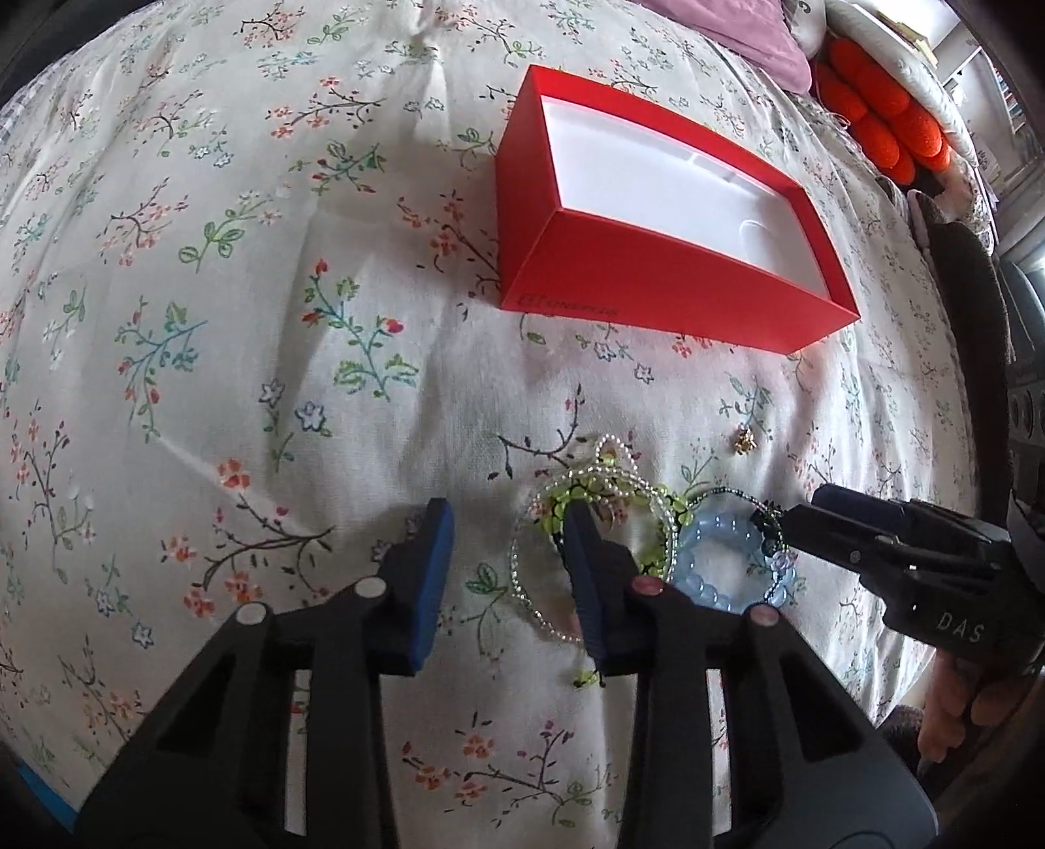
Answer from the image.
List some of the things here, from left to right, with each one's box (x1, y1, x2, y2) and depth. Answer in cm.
1. red cardboard box: [496, 66, 860, 353]; 13.1 cm
2. blue bead bracelet: [669, 487, 797, 614]; 15.1 cm
3. small gold charm: [733, 425, 758, 455]; 16.0 cm

